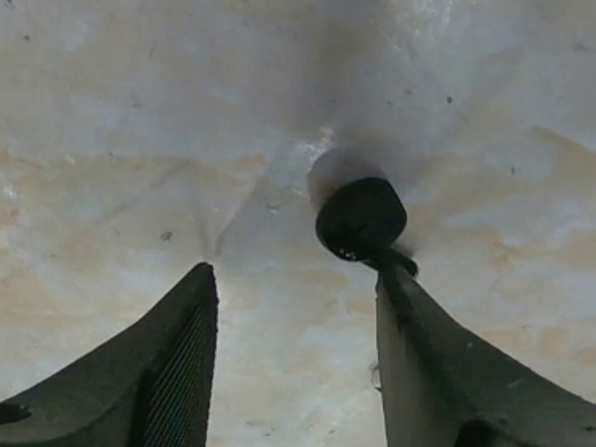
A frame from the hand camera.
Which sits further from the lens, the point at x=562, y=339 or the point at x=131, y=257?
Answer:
the point at x=562, y=339
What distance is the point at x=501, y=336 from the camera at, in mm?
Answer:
about 178mm
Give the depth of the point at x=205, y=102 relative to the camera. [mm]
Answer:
about 129mm
